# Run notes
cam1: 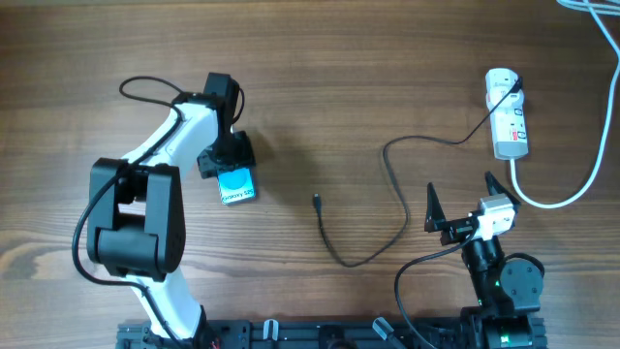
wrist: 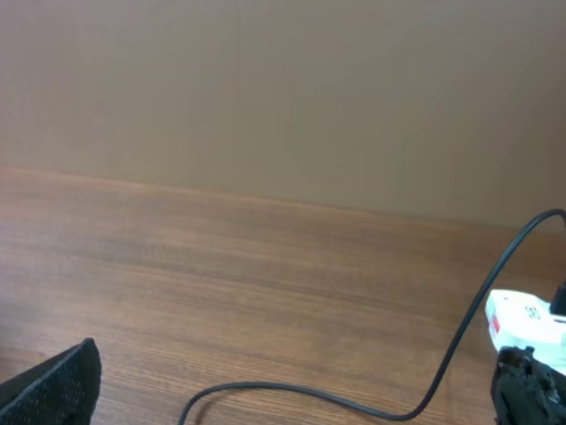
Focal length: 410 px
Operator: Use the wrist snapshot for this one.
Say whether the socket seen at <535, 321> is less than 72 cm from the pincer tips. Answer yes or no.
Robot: yes
